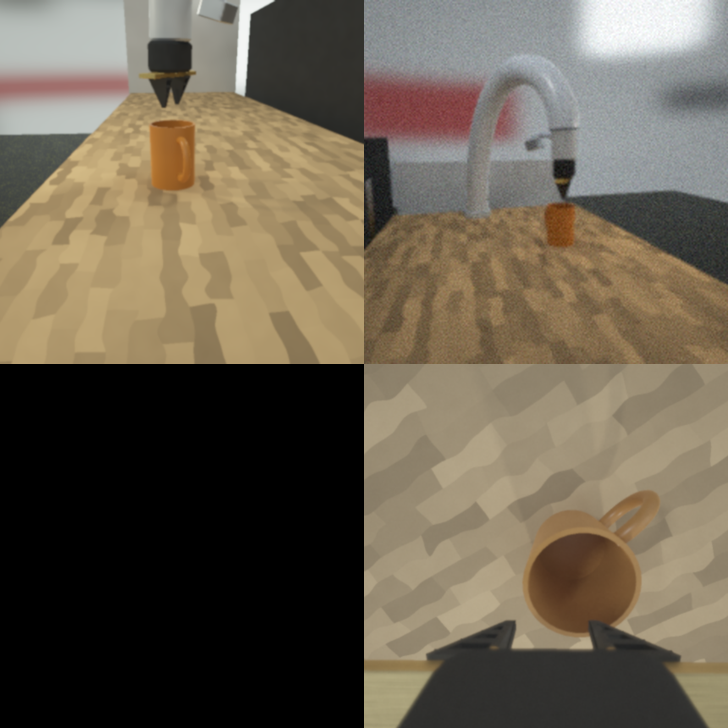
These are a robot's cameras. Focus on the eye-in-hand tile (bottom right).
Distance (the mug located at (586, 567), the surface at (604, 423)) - 120 millimeters
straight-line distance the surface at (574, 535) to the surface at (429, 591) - 151 millimeters
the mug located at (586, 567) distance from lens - 229 millimeters
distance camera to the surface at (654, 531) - 224 millimeters
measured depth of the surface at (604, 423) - 205 millimeters
